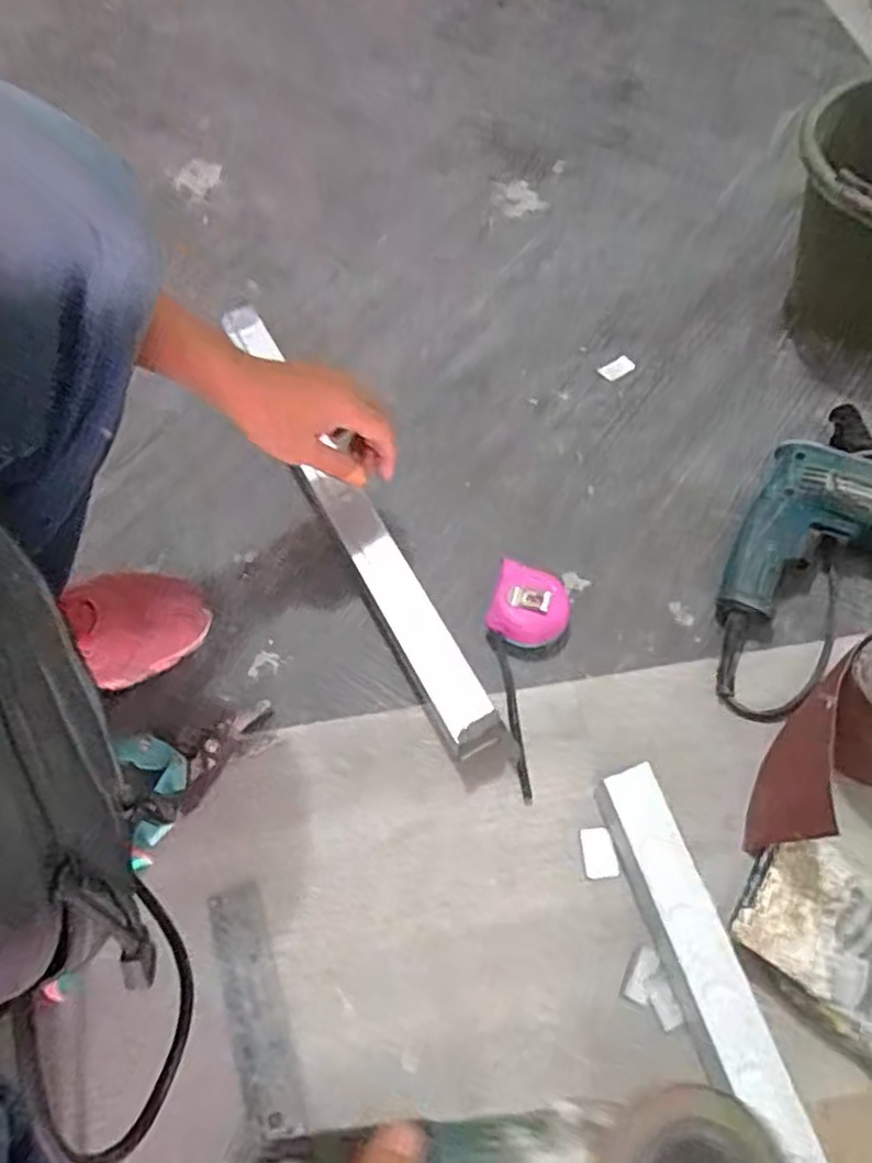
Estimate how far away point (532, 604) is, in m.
0.636
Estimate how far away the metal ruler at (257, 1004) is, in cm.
52.9
